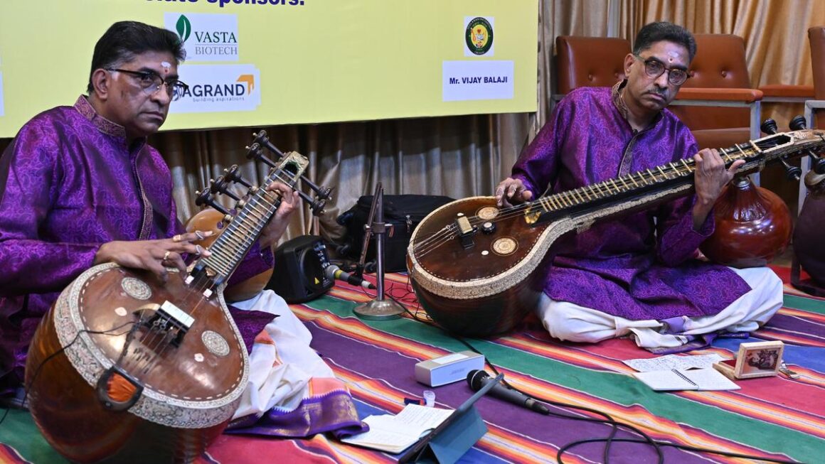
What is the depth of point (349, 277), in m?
3.430
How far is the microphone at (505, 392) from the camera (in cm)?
243.9
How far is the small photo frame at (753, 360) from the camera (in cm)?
259.8
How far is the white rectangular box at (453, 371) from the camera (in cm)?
257.6
